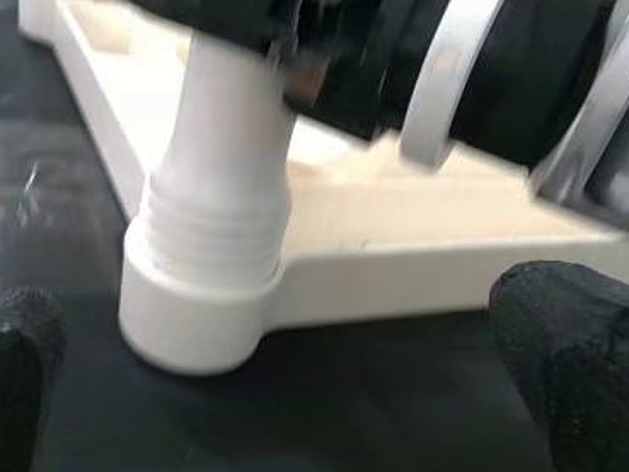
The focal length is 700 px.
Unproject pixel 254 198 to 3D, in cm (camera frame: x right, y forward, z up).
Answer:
(-2.1, 23.0, 1.2)

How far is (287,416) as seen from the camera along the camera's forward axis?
0.25 meters

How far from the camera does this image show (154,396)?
0.771 feet

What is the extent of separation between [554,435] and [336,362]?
0.19 metres

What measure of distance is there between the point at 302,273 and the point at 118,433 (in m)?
0.09

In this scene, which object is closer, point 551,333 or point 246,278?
point 551,333

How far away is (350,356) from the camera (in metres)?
0.28

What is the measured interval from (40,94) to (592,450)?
1.339 ft

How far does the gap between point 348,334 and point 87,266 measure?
11.4cm

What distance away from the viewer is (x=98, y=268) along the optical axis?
0.28 m

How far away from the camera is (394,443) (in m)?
0.25

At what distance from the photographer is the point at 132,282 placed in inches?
9.70

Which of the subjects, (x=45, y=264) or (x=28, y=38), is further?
(x=28, y=38)

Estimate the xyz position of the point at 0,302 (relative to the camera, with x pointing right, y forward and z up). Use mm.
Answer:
(-40, 84, -9)

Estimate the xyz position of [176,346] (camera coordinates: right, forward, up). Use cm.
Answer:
(-5.0, 24.3, -4.0)

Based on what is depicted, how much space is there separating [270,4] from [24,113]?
0.917 ft

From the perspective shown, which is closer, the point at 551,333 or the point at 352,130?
the point at 551,333

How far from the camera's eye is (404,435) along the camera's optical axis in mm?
254

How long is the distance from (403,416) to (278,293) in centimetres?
6.5

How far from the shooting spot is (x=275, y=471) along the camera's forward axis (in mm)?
225

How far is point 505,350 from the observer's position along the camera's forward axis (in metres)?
0.10

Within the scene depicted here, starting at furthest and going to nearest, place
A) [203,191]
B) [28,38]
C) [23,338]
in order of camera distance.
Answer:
[28,38] > [203,191] > [23,338]

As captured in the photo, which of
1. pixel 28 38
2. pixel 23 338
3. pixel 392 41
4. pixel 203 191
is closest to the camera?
pixel 23 338
